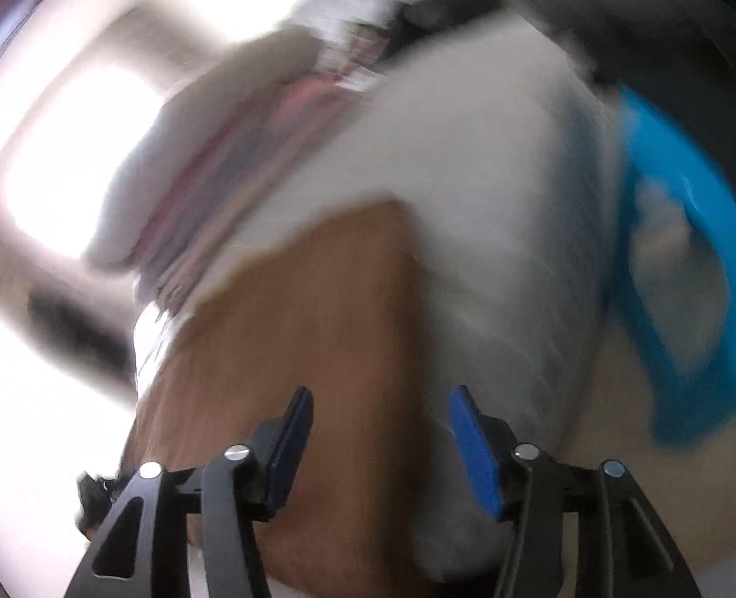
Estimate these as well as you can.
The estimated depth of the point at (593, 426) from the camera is 6 inches.
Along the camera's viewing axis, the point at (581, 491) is 2 inches out.
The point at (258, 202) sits 28 inches from the camera.
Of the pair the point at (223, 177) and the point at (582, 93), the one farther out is the point at (223, 177).
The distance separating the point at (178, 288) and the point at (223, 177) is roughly 13 inches.
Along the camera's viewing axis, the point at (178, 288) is 30 inches out.
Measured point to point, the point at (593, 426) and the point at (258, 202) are 31 inches apart.
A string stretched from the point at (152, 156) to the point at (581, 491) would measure 35 inches.
